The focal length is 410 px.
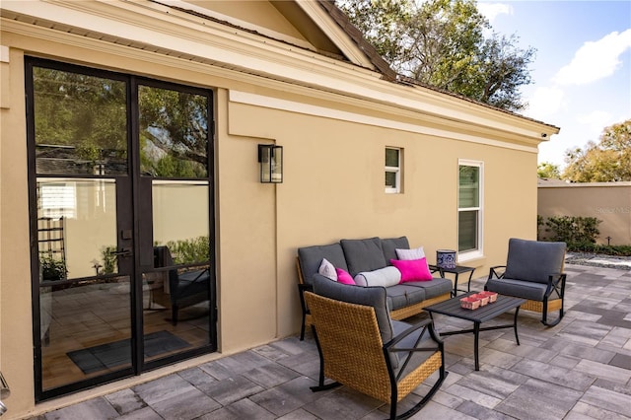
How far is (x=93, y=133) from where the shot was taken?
12.1ft

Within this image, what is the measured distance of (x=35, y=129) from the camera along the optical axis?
3.39 m

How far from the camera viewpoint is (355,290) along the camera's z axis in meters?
3.15

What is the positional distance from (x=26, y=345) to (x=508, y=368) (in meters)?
4.39

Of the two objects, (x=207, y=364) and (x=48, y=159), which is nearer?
(x=48, y=159)

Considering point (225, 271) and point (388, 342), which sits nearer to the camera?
point (388, 342)

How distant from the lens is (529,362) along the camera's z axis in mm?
4285

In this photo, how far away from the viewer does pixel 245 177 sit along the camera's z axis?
471 cm

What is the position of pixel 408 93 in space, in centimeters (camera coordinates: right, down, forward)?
(146, -184, 642)

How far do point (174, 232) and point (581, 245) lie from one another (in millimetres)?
12549

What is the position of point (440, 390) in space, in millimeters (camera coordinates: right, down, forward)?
(1111, 1612, 3639)

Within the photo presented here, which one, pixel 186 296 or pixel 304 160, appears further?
pixel 304 160

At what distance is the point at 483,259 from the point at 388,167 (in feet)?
11.4

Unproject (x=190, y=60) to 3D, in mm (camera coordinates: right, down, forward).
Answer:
(-1264, -1514, 4141)

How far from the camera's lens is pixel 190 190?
4.39 meters

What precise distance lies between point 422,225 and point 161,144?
473 cm

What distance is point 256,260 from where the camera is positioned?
4.82m

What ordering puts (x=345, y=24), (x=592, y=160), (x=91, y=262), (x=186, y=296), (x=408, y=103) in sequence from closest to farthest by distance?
(x=91, y=262) → (x=186, y=296) → (x=345, y=24) → (x=408, y=103) → (x=592, y=160)

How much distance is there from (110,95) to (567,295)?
7533mm

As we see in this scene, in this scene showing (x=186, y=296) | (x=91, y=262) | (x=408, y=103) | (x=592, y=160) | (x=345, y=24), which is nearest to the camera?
(x=91, y=262)

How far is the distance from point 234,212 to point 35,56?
226 centimetres

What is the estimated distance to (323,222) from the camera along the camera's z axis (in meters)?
5.54

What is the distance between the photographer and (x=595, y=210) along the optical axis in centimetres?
1274
